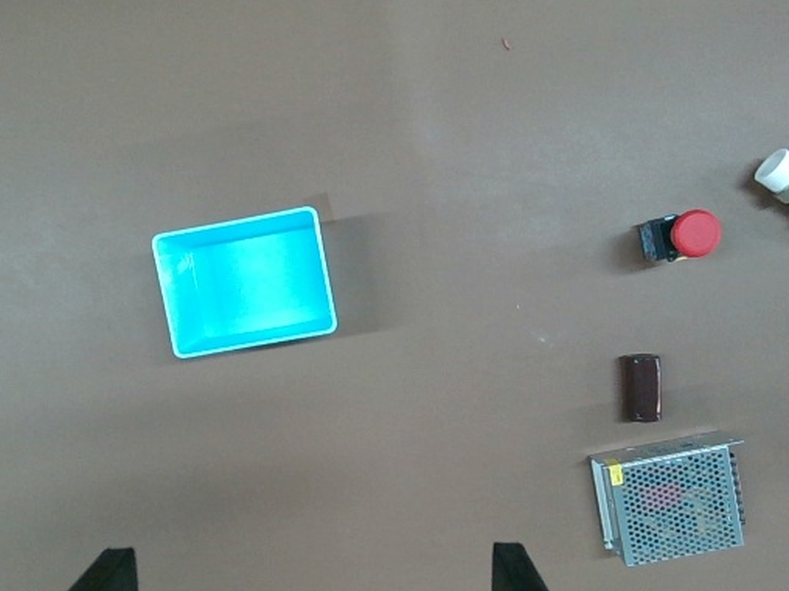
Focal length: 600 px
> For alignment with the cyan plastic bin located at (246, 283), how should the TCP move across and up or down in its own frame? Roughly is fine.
4 inches to the left and 3 inches up
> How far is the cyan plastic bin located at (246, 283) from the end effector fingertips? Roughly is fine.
17 inches
